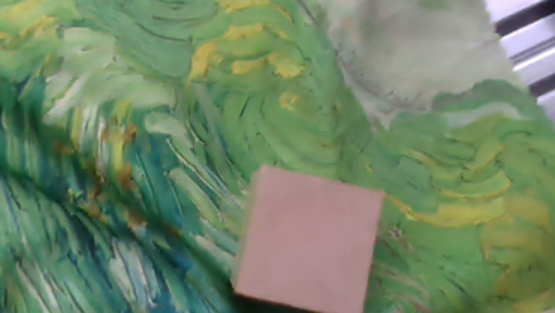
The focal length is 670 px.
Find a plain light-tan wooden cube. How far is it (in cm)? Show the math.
Position in the image: (304, 259)
Opposite edges: (296, 307), (319, 178)
Apparent size = sqrt((319 - 296)^2 + (307 - 178)^2) = 131 px
True size: about 5.8 cm
Distance from the camera = focal length * true size / apparent size = 670 * 5.8 / 131 = 29.7 cm
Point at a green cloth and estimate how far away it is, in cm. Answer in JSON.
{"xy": [48, 83], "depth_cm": 34.9}
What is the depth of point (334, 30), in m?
0.363
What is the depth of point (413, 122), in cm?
36.8
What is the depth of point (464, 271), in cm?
35.1
